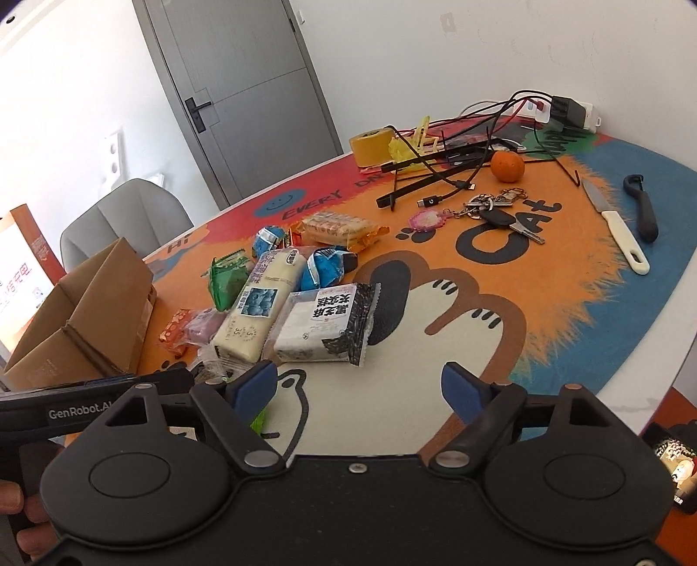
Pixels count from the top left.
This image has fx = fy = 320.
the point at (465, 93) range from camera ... 74.0 centimeters.
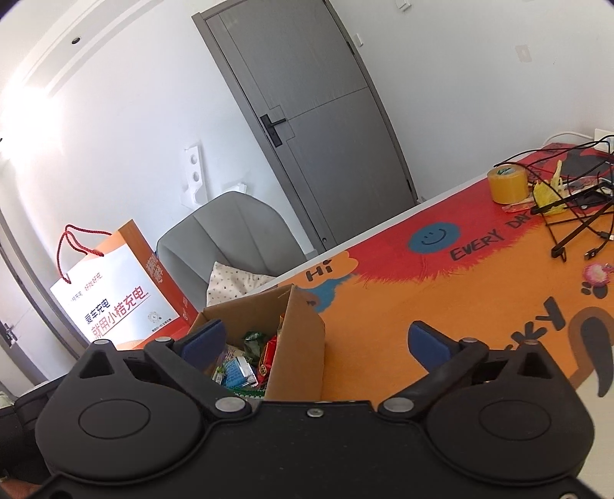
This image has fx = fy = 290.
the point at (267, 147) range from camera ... 178.9 centimeters.
